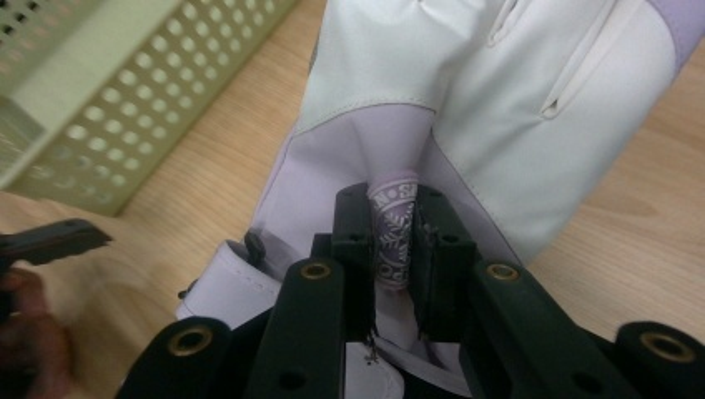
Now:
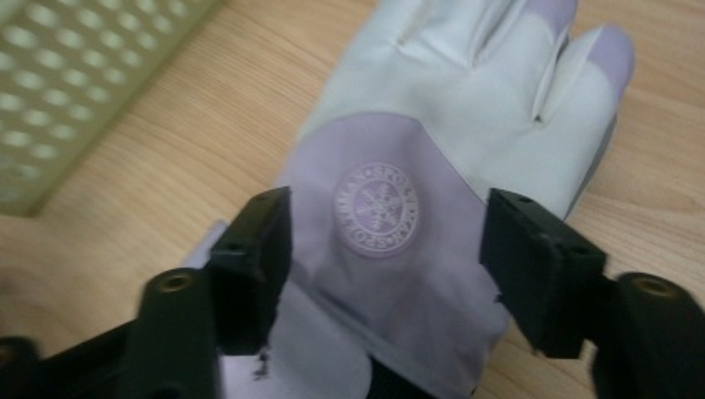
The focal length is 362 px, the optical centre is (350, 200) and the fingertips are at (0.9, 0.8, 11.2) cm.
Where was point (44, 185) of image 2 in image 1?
[129, 190]
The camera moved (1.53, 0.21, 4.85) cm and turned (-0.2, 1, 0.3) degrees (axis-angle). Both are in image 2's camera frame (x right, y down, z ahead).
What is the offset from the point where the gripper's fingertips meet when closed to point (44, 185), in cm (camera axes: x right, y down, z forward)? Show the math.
In image 1: (129, 190)
Lens distortion: small
Corrected for the turn = (129, 190) rotated by (0.2, -1, -0.3) degrees = (120, 190)
Shift in x = 120 - 44 = 76 px
Pixels from centre = 120 - 350 = -230 px
Depth = (focal length × move right - pixels from centre × move ahead) / shift = (362 × 1.53 - (-230) × 4.85) / 76 = (553.86 - (-1115.5)) / 76 = 1669.36 / 76 = 22.0 cm
Right of the camera ≈ -18.9 cm
Down from the camera ≈ -0.9 cm
Offset = (right, down, depth) - fingertips = (-18.9, -0.9, 22.0) - (0.9, 0.8, 11.2) = (-19.8, -1.7, 10.8) cm
Would closing now pinch that exact spot? no
